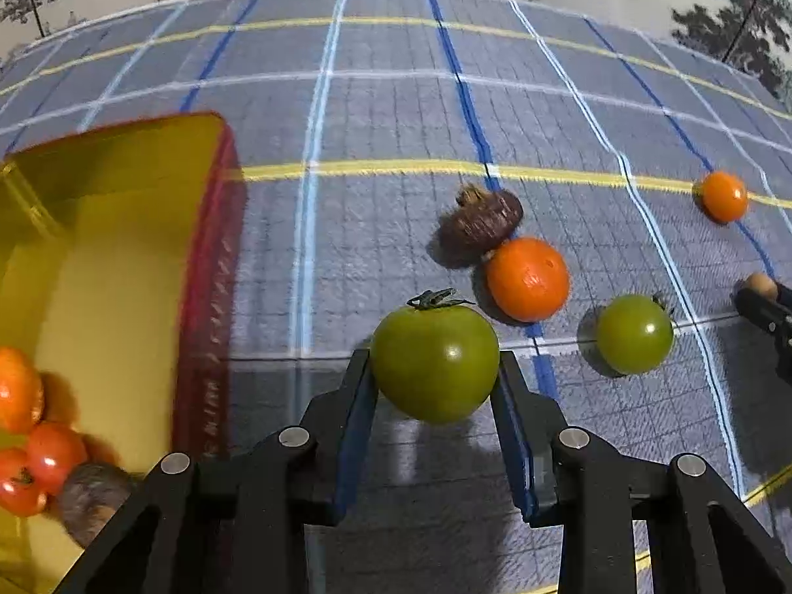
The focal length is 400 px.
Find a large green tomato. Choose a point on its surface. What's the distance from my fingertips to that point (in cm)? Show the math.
Where the fingertips would meet: pixel (429, 359), depth ≈ 13.1 cm
Large green tomato: pixel (435, 351), depth ≈ 10.3 cm
Forward = object depth − fingertip depth = 10.3 − 13.1 = -2.8 cm
Right of the fingertips ≈ 0.2 cm
Down from the fingertips ≈ -0.9 cm
Total distance = √(forward² + right² + down²) = √((-2.8)² + 0.2² + (-0.9)²) = 2.9 cm
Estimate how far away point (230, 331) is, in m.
0.154
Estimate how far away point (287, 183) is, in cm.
20.8
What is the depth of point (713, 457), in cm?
14.6
